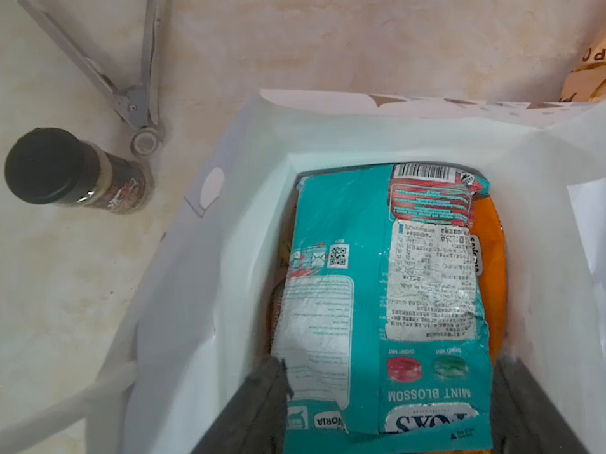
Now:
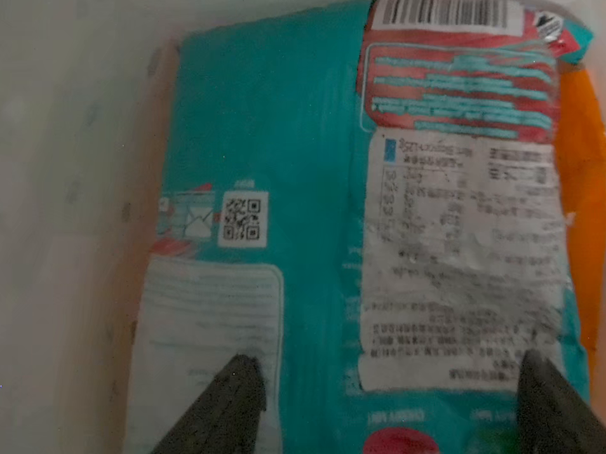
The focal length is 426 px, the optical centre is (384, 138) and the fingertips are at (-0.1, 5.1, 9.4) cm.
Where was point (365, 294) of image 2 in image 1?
[389, 295]
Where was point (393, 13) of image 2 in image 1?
[402, 171]
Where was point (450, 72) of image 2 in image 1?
[425, 197]
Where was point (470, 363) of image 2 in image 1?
[435, 329]
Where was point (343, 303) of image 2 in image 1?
[379, 298]
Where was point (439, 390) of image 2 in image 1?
[421, 341]
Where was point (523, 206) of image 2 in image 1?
[455, 253]
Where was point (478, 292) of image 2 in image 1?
[438, 294]
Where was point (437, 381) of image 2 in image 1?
[420, 337]
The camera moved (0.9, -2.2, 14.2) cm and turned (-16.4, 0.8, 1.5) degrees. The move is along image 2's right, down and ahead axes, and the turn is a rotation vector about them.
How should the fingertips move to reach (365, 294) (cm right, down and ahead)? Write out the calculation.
In image 1: (389, 295)
Lens distortion: small, but non-square pixels can throw off triangulation
Depth ~ 9.4 cm
Right of the camera ~ -0.4 cm
Down from the camera ~ 3.2 cm
From the fingertips = (right, down, depth) - fingertips = (-0.4, 3.2, 9.4) - (-0.1, 5.1, 9.4) = (-0.3, -1.9, 0.0) cm
Between the fingers? maybe
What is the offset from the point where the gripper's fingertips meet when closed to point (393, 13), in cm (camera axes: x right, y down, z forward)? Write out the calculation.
In image 1: (402, 171)
Lens distortion: small, but non-square pixels can throw off triangulation
Depth ~ 10.1 cm
Right of the camera ~ 0.2 cm
Down from the camera ~ -2.8 cm
From the fingertips = (right, down, depth) - fingertips = (0.2, -2.8, 10.1) - (-0.1, 5.1, 9.4) = (0.3, -7.9, 0.7) cm
Between the fingers? no
